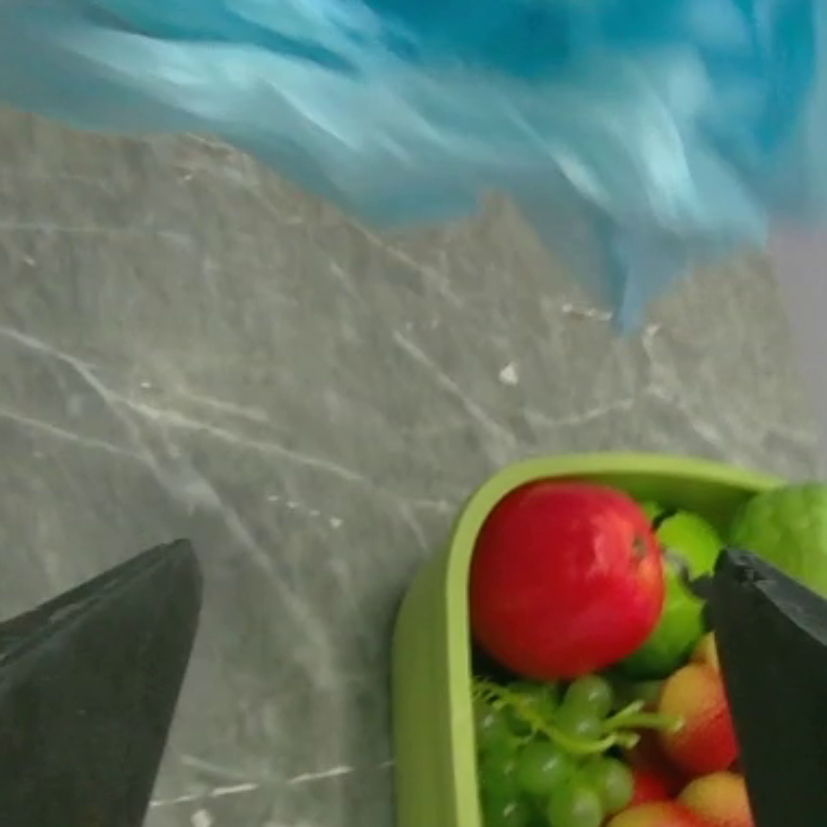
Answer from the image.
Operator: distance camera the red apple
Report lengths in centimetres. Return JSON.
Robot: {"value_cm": 33.6}
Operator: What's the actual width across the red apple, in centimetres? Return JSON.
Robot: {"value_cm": 7.1}
